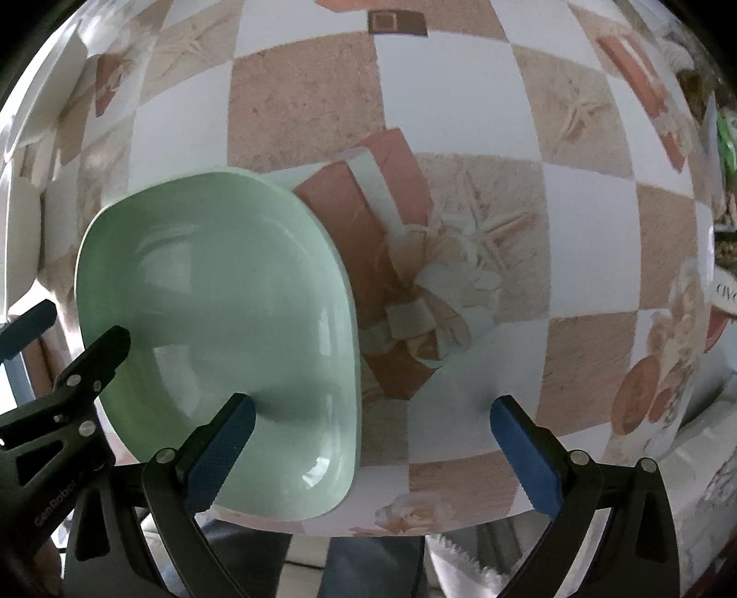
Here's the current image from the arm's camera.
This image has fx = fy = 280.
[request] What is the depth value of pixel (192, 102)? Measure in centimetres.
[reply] The depth is 8.7cm.
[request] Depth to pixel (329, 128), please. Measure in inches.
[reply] Depth: 3.6in.
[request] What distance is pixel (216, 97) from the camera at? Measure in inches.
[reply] 3.4in or so.
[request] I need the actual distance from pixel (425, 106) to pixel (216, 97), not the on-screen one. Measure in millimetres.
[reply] Roughly 94mm.
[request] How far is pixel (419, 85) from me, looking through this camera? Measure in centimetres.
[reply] It's roughly 8.4cm from the lens.
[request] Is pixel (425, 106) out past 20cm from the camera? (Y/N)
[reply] N
